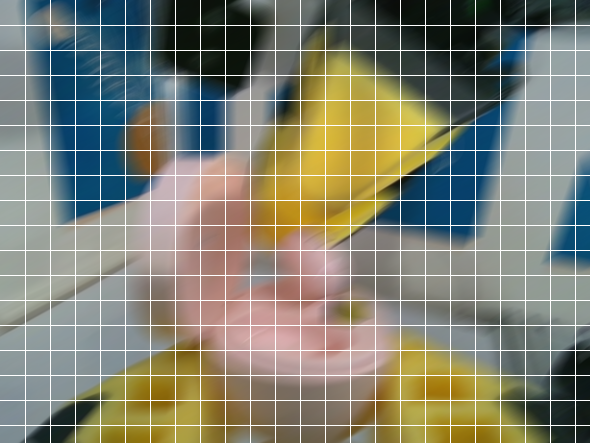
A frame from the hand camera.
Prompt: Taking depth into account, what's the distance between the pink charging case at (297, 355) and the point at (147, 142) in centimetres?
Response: 80.1 centimeters.

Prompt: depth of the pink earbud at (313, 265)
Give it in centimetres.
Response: 8.9 centimeters.

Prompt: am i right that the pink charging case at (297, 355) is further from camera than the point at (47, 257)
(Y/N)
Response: N.

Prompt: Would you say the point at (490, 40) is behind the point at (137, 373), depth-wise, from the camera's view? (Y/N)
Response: Y.

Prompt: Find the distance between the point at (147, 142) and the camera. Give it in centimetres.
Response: 77.4 centimeters.

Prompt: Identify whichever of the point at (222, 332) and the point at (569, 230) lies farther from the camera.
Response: The point at (569, 230).

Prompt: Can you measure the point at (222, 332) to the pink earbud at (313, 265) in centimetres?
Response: 3.0 centimeters.

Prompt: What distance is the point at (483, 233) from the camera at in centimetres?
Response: 65.1 centimeters.

